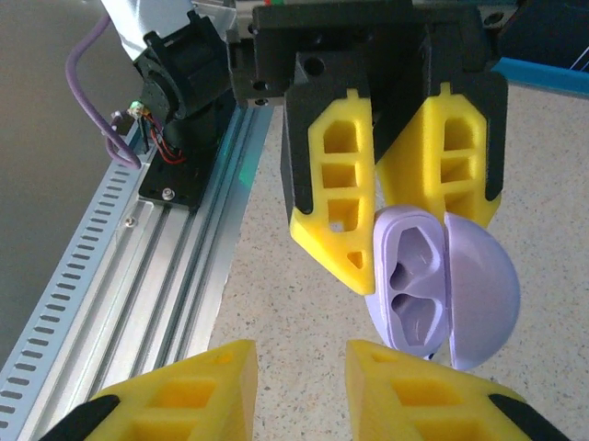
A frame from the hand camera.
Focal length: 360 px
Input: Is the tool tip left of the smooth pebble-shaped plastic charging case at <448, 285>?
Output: Yes
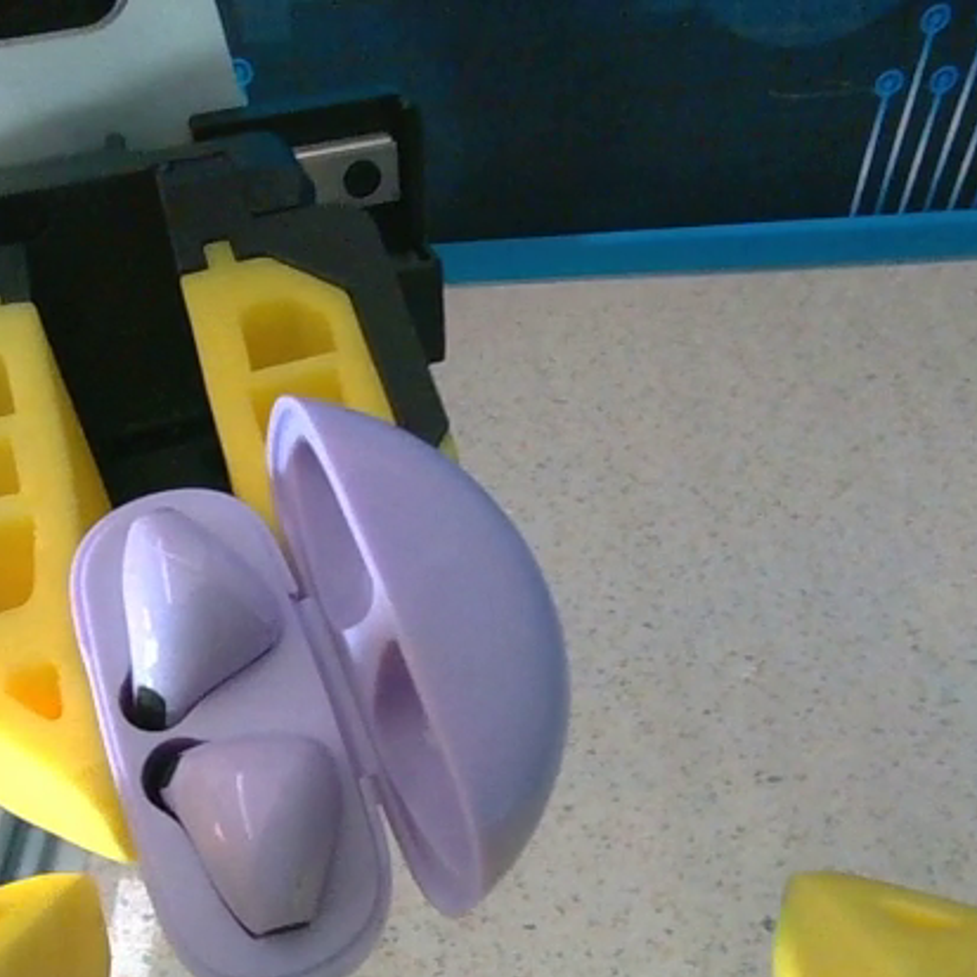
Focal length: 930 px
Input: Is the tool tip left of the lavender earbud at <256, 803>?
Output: No
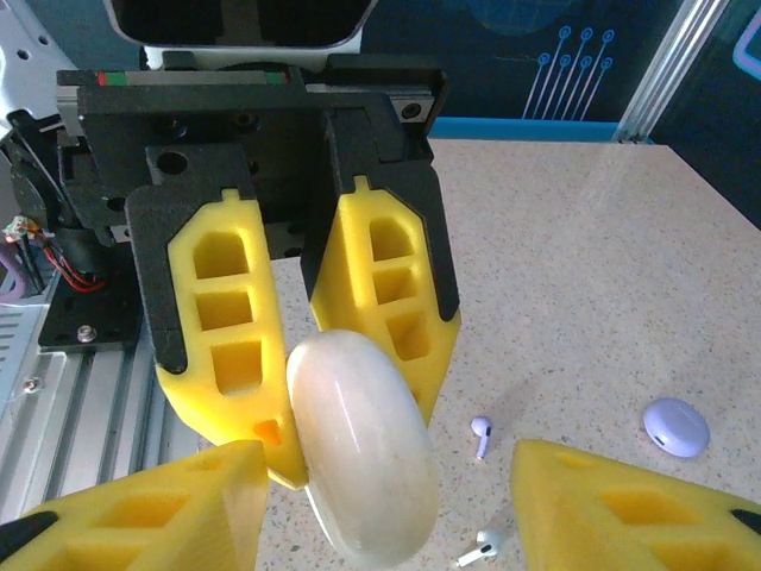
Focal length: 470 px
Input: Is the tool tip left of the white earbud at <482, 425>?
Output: Yes
